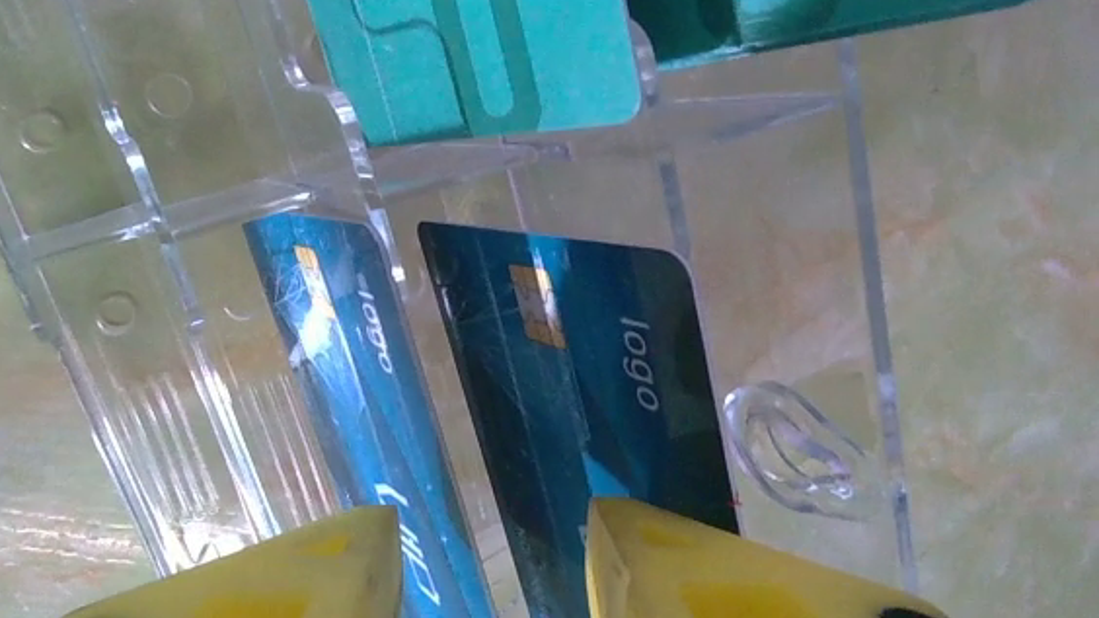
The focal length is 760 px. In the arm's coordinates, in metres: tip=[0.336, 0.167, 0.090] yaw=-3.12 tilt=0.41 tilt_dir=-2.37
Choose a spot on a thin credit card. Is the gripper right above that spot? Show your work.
Thin credit card: at (577, 342)
Where the gripper would land: (463, 487)
Offset right in the picture ≈ 0.012 m
Offset up in the picture ≈ 0.024 m
Picture right, in the arm's axes = (cos(yaw), sin(yaw)) = (cos(-3.12), sin(-3.12)) = (-1.000, -0.022)
Picture up, in the arm's axes = (-sin(yaw), cos(yaw)) = (0.022, -1.000)
Move = offset right × picture right + offset up × picture up = 0.012 × (-1.000, -0.022) + 0.024 × (0.022, -1.000) = (-0.011, -0.024) m
Target = tip + move = (0.336, 0.167) + (-0.011, -0.024) = (0.325, 0.143) m
Distance to move = √((-0.011)² + (-0.024)²) = 0.026 m
Lined up (within 0.02 m)? 0.026 ≥ 0.02, so no
